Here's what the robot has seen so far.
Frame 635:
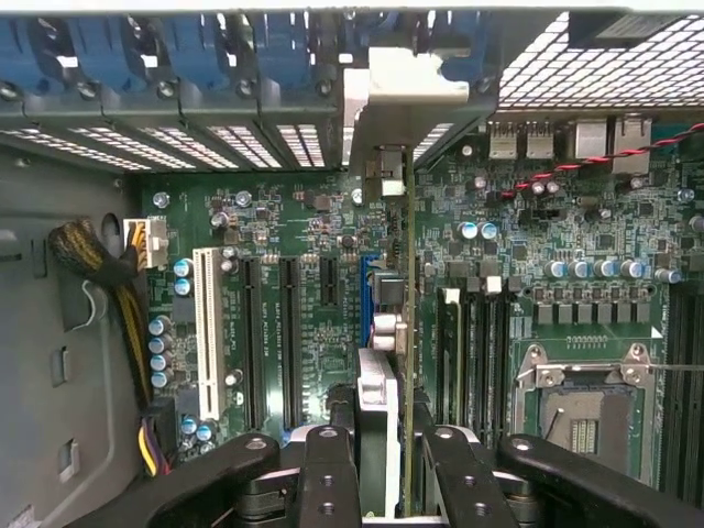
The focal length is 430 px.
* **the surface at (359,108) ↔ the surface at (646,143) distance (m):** 0.150
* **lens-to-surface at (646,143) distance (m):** 0.190
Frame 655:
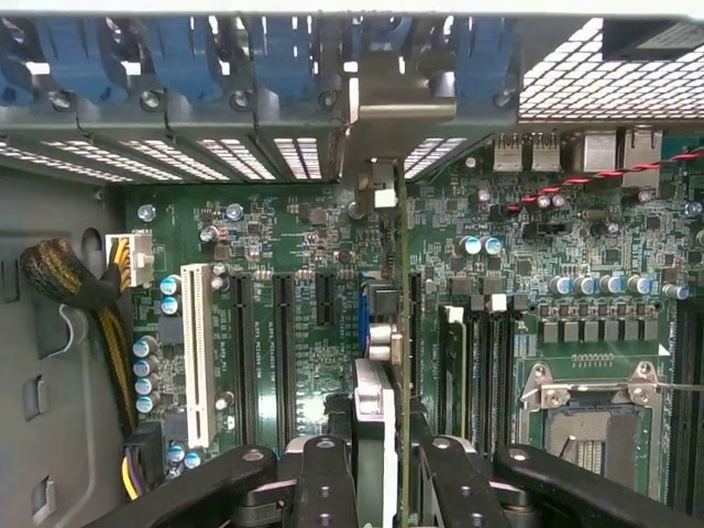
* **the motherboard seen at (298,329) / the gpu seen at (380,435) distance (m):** 0.099
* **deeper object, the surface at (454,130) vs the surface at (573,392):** surface at (573,392)
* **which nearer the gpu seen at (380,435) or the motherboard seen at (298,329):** gpu
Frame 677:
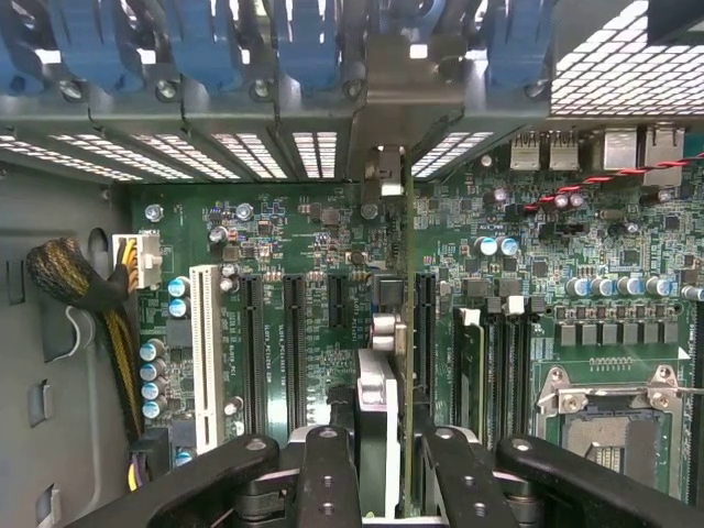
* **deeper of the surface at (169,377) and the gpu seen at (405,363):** surface at (169,377)
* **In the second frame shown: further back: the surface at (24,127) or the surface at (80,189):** surface at (80,189)
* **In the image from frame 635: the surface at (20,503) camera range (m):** 0.144
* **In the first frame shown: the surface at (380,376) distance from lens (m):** 0.131
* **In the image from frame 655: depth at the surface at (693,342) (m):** 0.217
